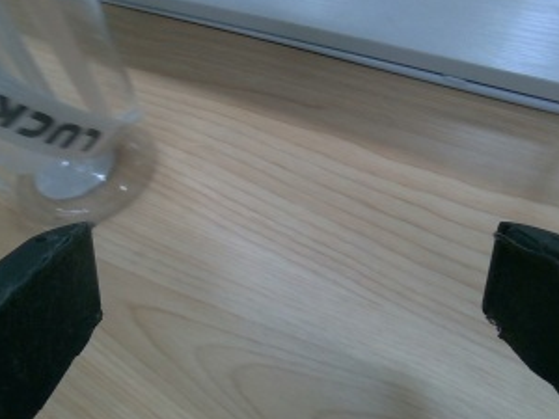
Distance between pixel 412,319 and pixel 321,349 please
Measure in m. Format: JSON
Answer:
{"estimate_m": 0.034}
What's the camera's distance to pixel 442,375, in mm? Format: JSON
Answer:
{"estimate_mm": 133}
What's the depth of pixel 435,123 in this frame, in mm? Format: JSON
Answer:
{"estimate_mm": 193}
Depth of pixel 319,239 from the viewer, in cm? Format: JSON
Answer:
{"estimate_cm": 16.3}
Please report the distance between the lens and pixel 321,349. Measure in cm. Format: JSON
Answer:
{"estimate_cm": 13.9}
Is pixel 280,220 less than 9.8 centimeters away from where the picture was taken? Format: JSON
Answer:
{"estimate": false}
